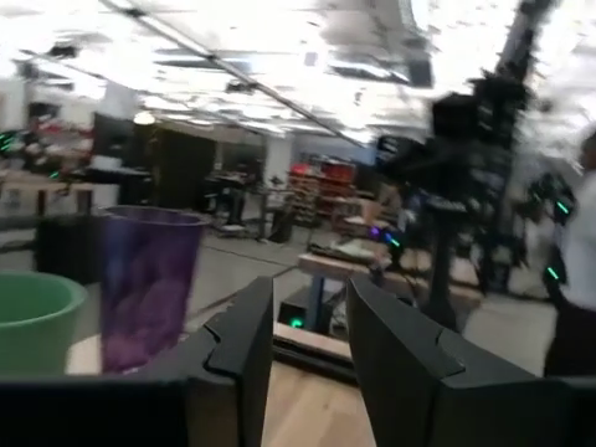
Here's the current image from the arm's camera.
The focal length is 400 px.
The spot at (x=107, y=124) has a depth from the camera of 377 centimeters.
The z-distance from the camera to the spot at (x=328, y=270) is 181 centimeters.
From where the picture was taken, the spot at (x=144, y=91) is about 544 centimeters away.
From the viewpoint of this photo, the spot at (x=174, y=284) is 33 centimeters away.
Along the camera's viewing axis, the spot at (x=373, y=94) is 546 centimeters out.
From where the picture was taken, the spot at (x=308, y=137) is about 558 centimeters away.
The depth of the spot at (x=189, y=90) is 550 centimeters.
